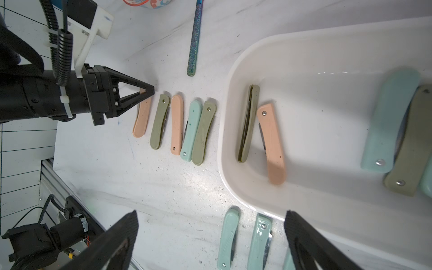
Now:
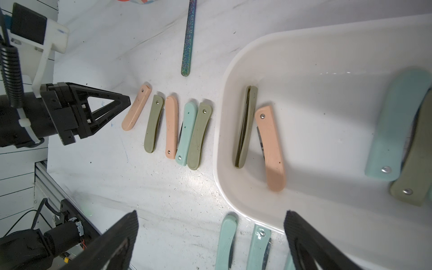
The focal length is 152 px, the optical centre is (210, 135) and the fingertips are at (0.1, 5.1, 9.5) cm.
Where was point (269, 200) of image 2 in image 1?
[271, 193]
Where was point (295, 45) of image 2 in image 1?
[296, 46]
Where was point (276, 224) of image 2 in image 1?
[277, 215]
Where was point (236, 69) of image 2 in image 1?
[239, 69]
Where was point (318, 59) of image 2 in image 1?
[317, 59]
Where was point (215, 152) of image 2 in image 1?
[220, 147]
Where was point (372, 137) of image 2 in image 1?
[367, 132]
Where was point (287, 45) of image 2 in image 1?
[289, 46]
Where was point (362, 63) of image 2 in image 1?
[357, 63]
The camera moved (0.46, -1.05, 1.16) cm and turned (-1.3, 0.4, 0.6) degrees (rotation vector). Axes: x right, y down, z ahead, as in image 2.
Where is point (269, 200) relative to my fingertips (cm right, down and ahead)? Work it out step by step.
In image 1: (271, 193)
Lens distortion: small
Without the rotation = (271, 193) rotated by (1.3, -0.4, -0.6) degrees = (270, 188)
Disparity in y = 188 - 200 = -12 px
Pixels from centre = 188 - 135 = 53 px
Depth = (focal length * move down - pixels from centre * move ahead) / disparity = (152 * (-1.05) - 53 * 1.16) / (-12) = (-159.6 - 61.48) / (-12) = -221.08 / (-12) = 18.4 cm
Right of the camera ≈ 7.2 cm
Down from the camera ≈ 7.5 cm
From the fingertips = (right, down, depth) - fingertips = (7.2, 7.5, 18.4) - (0.1, 5.1, 9.5) = (7.1, 2.4, 8.9) cm
Between the fingers? no
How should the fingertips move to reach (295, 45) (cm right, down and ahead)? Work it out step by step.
In image 1: (296, 46)
Lens distortion: small
Without the rotation = (296, 46) rotated by (1.3, -0.4, -0.6) degrees = (295, 41)
Disparity in y = 41 - 45 = -4 px, too small to triangulate
Depth ≈ 14.0 cm
Right of the camera ≈ 7.9 cm
Down from the camera ≈ -7.7 cm
From the fingertips = (right, down, depth) - fingertips = (7.9, -7.7, 14.0) - (0.1, 5.1, 9.5) = (7.8, -12.8, 4.5) cm
Between the fingers? no
